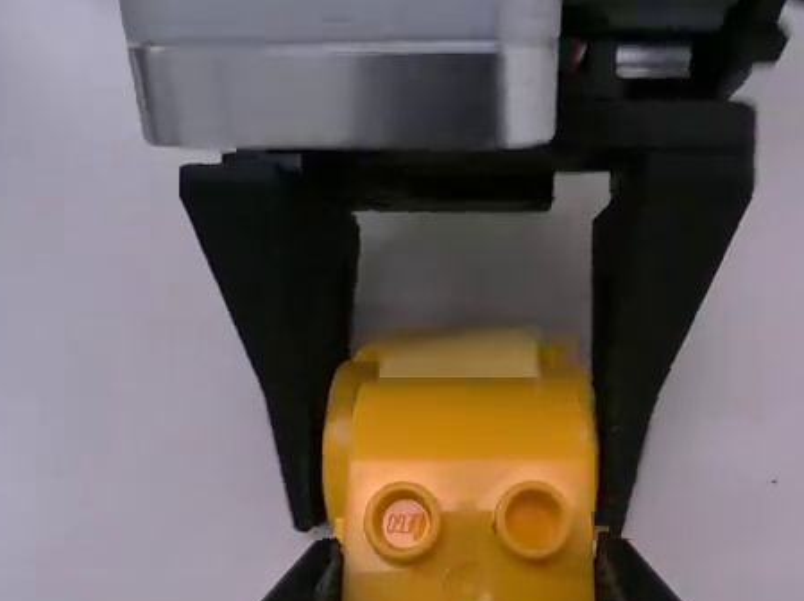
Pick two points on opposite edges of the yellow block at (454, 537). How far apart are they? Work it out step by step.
Physical size ≈ 3.1 cm
Opposite edges: (342, 540), (591, 535)
Apparent size = √((591 - 342)² + (540 - 535)²) = 249 px
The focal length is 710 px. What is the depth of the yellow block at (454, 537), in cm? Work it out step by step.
Distance from the camera = focal length · physical size / apparent size = 710 · 3.1 / 249 = 8.8 cm
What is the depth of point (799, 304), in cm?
19.5
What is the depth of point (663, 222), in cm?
12.0
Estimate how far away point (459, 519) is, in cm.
8.9
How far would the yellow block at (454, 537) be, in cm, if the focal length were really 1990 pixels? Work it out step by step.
Distance from the camera = focal length · physical size / apparent size = 1990 · 3.1 / 249 = 24.8 cm
